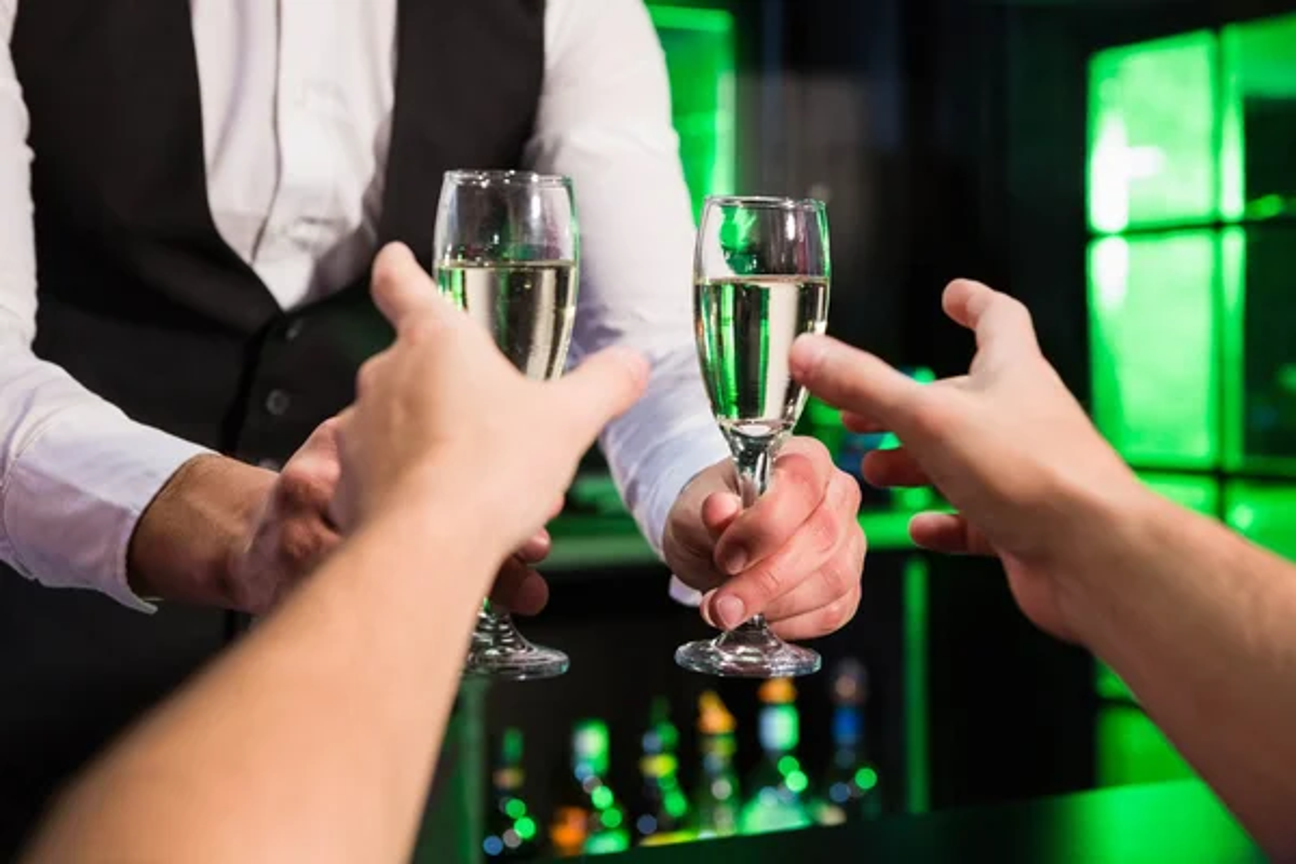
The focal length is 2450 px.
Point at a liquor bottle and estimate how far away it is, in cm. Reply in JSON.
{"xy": [849, 752], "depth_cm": 281.4}
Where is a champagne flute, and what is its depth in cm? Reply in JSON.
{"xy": [521, 318], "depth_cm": 110.5}
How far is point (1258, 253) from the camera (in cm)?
260.0
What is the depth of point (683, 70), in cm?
282.1
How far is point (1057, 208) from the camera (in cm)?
288.7
